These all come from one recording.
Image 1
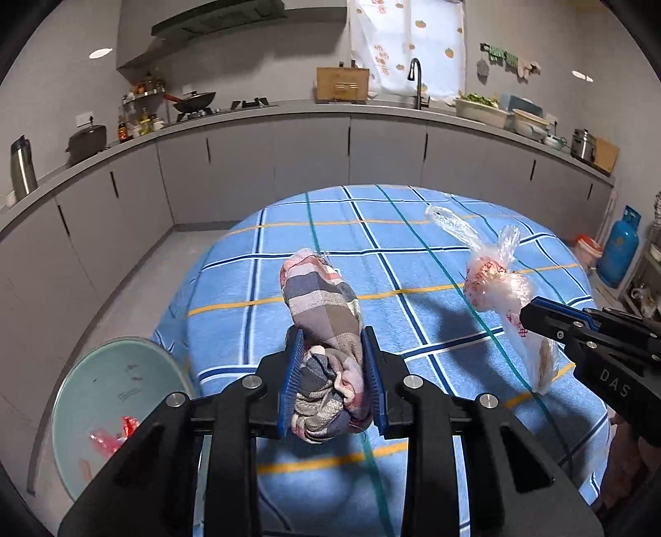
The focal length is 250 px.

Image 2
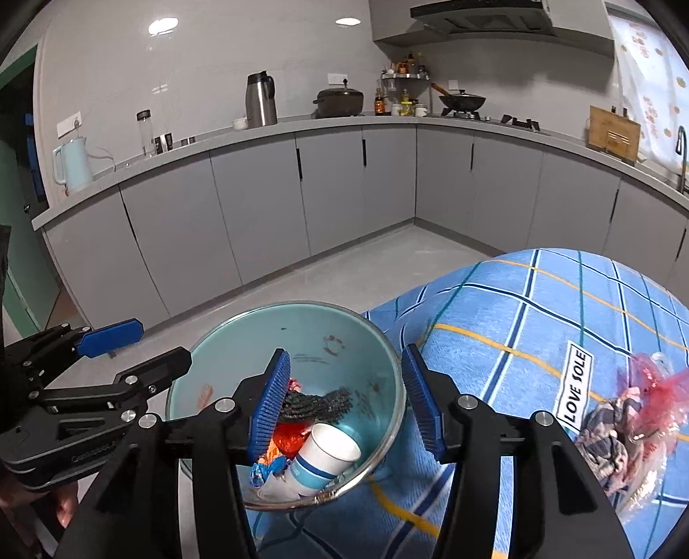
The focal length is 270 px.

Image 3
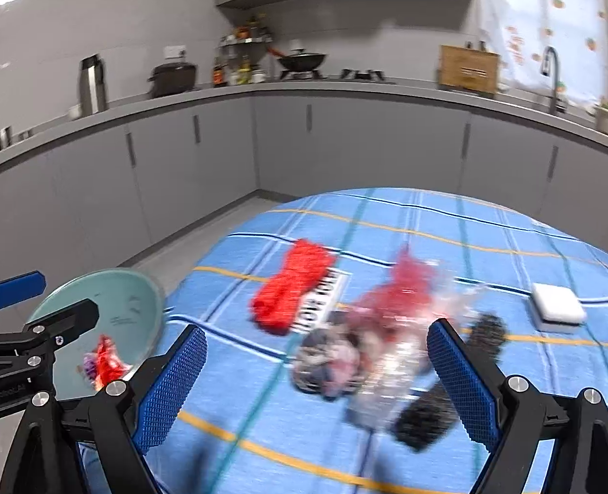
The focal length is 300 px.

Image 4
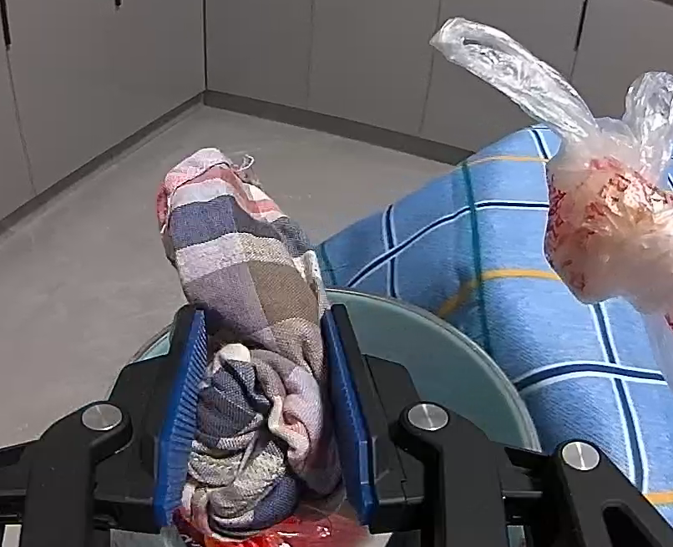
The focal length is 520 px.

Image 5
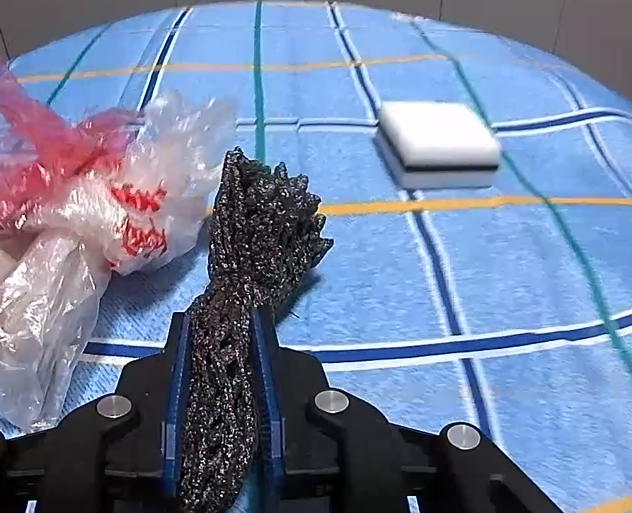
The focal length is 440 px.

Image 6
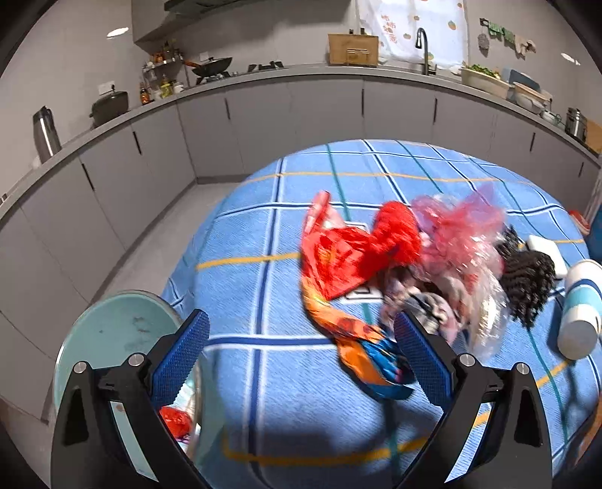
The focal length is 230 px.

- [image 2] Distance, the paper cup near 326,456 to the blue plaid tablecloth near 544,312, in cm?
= 28.3
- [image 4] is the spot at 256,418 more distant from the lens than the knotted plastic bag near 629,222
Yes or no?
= No.
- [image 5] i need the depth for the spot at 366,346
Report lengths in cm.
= 16.2
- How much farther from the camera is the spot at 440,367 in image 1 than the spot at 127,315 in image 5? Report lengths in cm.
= 3.4
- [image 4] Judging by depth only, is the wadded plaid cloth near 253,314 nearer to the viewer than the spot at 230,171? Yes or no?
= Yes.
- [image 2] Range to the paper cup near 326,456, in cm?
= 25.5
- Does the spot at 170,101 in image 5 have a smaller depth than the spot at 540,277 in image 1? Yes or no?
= Yes.
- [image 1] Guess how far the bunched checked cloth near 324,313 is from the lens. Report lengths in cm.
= 11.9
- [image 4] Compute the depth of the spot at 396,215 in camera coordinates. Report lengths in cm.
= 44.6
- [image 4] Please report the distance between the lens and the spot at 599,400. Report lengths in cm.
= 24.1
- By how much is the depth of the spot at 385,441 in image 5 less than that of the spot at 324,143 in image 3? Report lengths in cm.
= 149.5
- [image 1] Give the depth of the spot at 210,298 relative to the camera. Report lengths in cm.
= 25.2
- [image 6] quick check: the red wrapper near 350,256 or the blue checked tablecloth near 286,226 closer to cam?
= red wrapper
